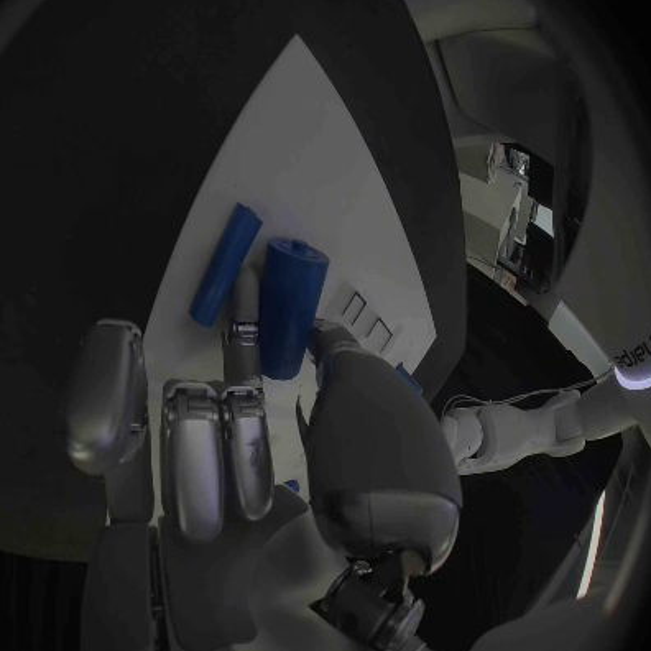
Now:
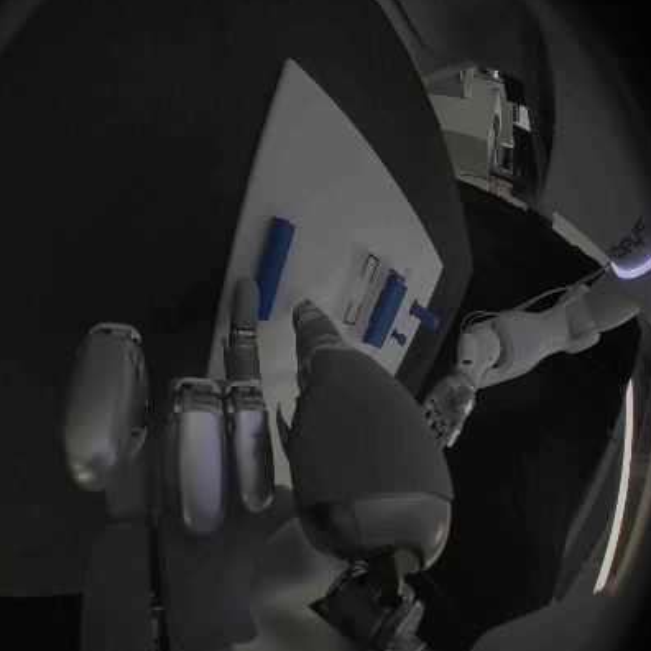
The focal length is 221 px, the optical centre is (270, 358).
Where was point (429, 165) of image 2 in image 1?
[441, 223]
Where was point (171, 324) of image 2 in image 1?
[101, 296]
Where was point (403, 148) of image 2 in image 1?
[416, 192]
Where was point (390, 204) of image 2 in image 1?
[390, 247]
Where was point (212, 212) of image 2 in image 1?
[168, 180]
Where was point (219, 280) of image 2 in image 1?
[163, 262]
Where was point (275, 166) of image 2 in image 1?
[255, 149]
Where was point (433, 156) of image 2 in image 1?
[446, 216]
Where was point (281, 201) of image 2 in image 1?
[256, 192]
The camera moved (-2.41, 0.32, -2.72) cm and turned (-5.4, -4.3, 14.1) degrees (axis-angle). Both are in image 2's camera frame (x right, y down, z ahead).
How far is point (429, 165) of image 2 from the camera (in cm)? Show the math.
Same point in image 1: (441, 223)
Lens distortion: too large to triangulate
Depth by eye: about 18.8 cm
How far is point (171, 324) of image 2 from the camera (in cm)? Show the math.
Same point in image 1: (101, 296)
Lens distortion: too large to triangulate
Depth by eye: about 12.1 cm
